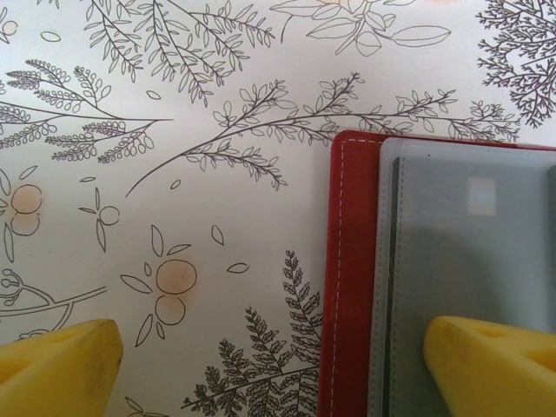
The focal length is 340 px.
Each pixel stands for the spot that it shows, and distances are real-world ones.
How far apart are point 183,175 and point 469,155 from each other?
0.090m

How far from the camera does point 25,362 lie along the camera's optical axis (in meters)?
0.065

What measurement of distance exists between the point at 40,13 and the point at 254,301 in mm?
133

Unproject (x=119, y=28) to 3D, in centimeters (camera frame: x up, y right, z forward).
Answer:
(6.7, -6.0, 12.4)

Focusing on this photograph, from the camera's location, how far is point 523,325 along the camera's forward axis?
0.094 meters

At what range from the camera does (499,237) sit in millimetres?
97

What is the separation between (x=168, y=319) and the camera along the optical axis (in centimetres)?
10.3

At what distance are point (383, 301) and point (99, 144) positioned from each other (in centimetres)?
10.5

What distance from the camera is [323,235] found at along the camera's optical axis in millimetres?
106

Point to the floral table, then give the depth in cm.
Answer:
(174,131), 11.5 cm

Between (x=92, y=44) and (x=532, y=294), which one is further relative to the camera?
(x=92, y=44)

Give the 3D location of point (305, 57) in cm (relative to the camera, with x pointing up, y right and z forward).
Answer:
(5.3, 0.9, 11.9)

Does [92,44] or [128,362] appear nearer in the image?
[128,362]

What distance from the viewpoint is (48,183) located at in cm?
11.3

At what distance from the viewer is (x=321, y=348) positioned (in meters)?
0.099

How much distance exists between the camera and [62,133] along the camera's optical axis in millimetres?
116
